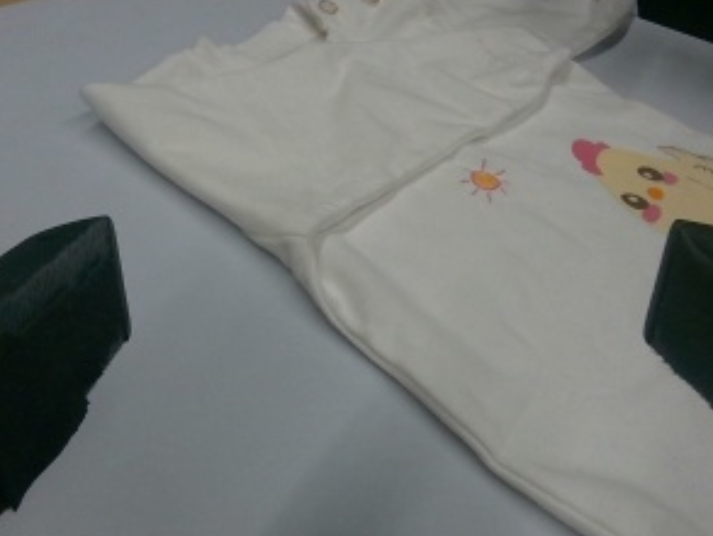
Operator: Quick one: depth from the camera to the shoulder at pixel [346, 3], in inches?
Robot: 13.4 in.
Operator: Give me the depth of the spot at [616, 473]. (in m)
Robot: 0.160 m.
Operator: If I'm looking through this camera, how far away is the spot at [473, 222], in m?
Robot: 0.229 m.
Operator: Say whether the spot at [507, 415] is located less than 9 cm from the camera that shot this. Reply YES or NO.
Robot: NO.
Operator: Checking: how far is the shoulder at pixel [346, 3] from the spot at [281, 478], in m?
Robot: 0.303 m.
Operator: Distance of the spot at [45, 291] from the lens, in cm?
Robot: 6.7 cm.
